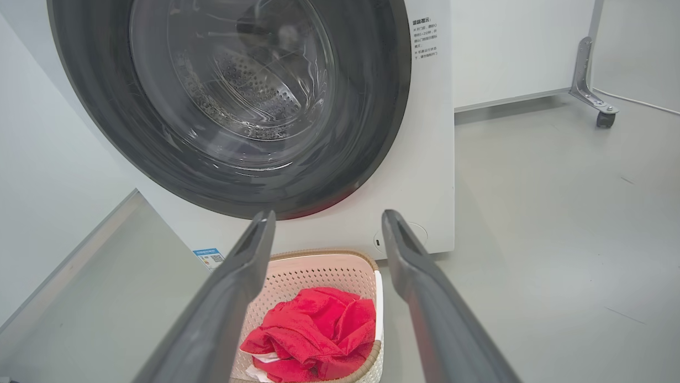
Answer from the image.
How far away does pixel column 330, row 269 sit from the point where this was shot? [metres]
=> About 0.548 m from the camera.
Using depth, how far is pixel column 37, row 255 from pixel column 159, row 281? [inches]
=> That's roughly 15.8 in.
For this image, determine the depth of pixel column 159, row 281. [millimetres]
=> Looks like 850 mm.
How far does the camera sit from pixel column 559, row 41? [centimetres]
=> Approximately 91.8 cm.
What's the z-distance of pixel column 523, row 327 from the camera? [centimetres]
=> The depth is 46.1 cm.
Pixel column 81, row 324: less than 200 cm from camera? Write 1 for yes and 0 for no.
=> 1
